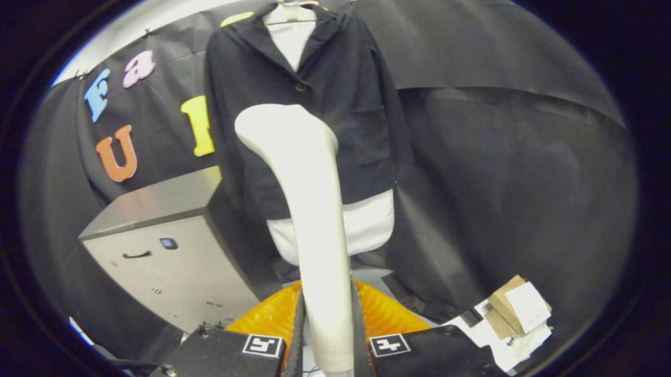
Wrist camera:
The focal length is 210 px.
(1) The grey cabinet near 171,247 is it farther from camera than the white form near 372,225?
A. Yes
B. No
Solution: B.
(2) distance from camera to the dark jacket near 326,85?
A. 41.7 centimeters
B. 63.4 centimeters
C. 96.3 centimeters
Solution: A.
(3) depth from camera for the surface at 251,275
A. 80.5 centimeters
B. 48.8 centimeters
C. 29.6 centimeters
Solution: B.
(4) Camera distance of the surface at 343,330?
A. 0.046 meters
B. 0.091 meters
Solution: B.
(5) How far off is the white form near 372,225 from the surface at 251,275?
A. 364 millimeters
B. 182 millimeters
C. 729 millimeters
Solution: A.
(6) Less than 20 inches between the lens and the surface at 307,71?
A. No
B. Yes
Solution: B.
